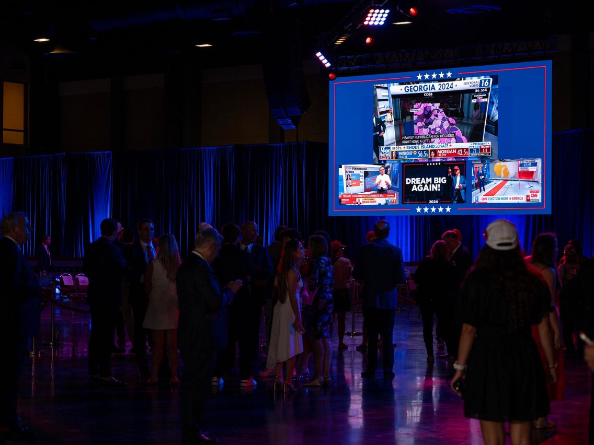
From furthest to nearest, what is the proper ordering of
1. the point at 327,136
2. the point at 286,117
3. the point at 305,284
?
the point at 327,136 > the point at 286,117 > the point at 305,284

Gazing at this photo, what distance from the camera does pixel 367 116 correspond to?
1570 cm

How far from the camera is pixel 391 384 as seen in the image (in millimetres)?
8074

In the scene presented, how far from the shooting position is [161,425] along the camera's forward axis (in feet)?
20.2

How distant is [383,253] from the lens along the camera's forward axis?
28.2 ft

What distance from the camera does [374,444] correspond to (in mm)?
5623

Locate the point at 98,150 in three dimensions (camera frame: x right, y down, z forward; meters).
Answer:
(-5.83, -2.13, 23.59)

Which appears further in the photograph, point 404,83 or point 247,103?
point 247,103

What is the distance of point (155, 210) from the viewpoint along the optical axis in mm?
20673

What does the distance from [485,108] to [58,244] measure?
41.4 feet

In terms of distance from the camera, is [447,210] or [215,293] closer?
[215,293]

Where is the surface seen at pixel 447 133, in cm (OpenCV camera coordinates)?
(281, -165, 1492)

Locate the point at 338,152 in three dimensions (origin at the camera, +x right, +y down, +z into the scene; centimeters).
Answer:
(83, -140, 1606)

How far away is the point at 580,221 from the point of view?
15662mm

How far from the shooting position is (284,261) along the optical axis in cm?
747

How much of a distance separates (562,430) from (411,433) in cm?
118

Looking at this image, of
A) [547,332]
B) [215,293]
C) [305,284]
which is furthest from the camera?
[305,284]

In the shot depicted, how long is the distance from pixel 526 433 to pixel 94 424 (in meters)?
3.51

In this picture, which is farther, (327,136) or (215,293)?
(327,136)

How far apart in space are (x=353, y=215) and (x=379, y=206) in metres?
1.43

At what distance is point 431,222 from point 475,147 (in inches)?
131

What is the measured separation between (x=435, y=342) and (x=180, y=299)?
22.3ft

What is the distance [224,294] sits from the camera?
561cm
